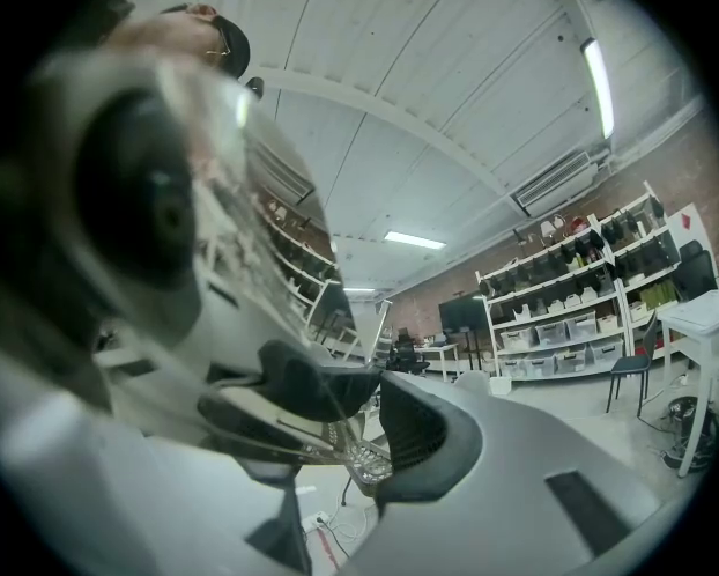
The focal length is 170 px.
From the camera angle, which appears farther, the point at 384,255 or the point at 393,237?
the point at 384,255

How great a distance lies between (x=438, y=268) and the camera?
170.90 inches

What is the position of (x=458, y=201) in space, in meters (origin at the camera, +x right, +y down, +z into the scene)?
(1.555, -1.348, 2.364)

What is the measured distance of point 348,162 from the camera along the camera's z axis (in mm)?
1645

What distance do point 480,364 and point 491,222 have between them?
2829 mm

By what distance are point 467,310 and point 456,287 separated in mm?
779

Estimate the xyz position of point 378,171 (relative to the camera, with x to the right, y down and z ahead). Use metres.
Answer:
(0.227, -1.356, 1.804)

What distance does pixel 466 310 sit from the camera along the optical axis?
10.778 feet

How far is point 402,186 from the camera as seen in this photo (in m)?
2.06

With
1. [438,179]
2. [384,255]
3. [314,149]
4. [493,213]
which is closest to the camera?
[314,149]

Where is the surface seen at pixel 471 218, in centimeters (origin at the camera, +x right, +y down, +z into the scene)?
(205.1, -127.9, 276.5)

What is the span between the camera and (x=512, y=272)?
2260 millimetres

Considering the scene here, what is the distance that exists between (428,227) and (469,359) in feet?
9.19

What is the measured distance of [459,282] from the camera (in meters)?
3.79

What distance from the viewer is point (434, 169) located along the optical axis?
5.888 feet

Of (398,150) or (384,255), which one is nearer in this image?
(398,150)

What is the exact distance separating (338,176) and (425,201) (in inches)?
53.10

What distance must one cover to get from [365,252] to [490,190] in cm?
254.1

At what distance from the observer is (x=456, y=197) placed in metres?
2.26

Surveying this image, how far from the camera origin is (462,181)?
1.96 m

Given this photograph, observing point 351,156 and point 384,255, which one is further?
point 384,255

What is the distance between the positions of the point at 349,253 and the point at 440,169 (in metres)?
2.31

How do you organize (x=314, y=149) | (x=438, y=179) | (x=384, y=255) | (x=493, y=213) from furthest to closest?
1. (x=384, y=255)
2. (x=493, y=213)
3. (x=438, y=179)
4. (x=314, y=149)
